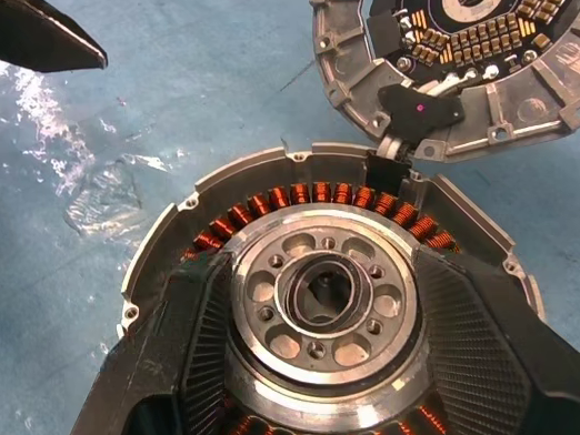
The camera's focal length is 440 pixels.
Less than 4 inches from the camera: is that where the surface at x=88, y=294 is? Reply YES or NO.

NO.

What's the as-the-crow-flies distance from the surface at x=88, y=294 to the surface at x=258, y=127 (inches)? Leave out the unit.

3.7

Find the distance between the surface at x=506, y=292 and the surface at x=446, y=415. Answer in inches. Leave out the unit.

1.1

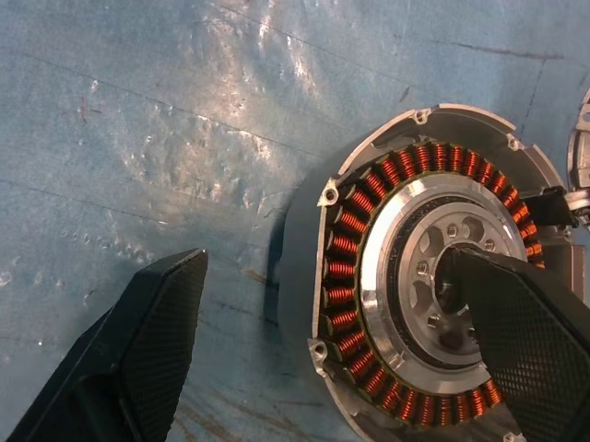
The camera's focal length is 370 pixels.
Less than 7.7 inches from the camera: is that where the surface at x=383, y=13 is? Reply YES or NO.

YES.

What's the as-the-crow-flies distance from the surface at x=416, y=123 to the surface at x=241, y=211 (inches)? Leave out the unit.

2.3

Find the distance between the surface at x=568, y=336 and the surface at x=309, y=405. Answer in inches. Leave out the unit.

3.0

